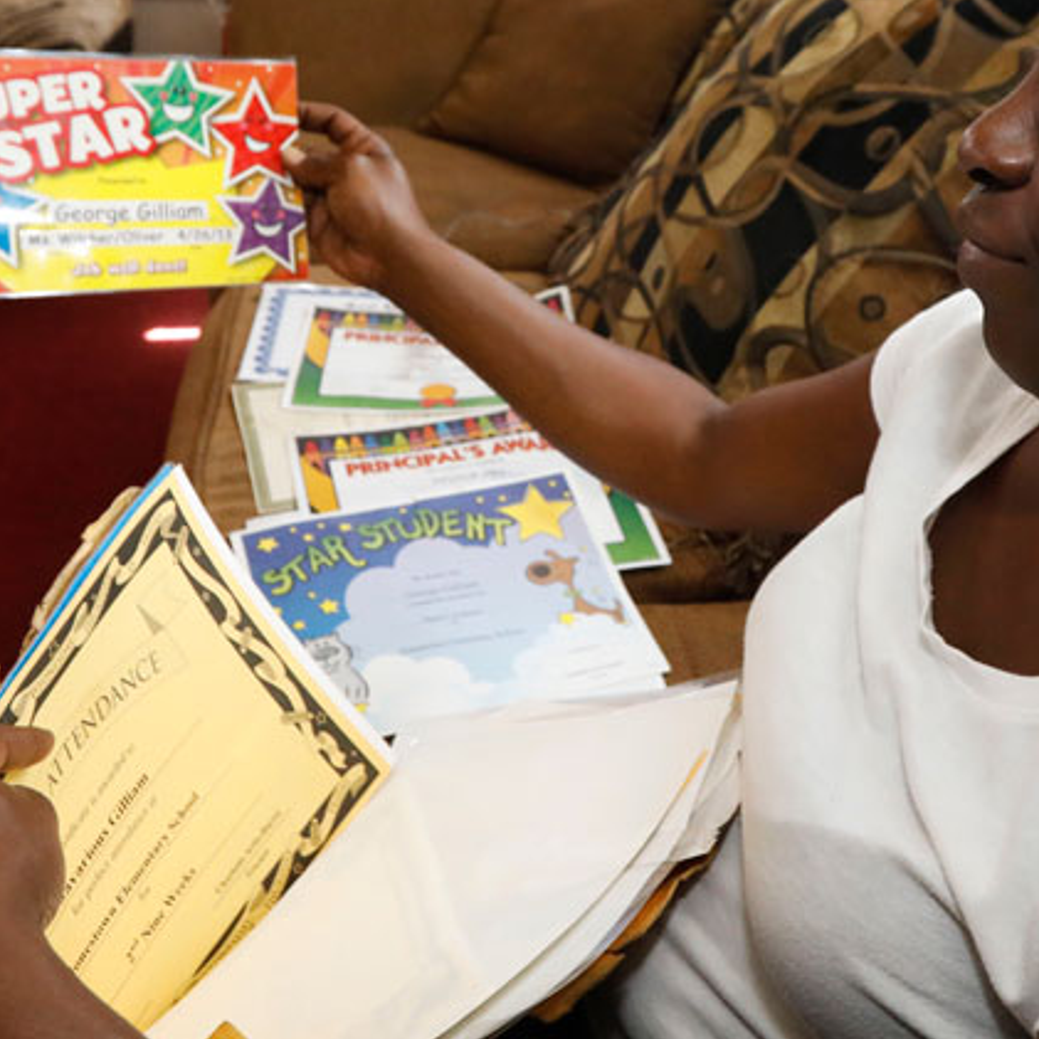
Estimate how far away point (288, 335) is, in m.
1.497
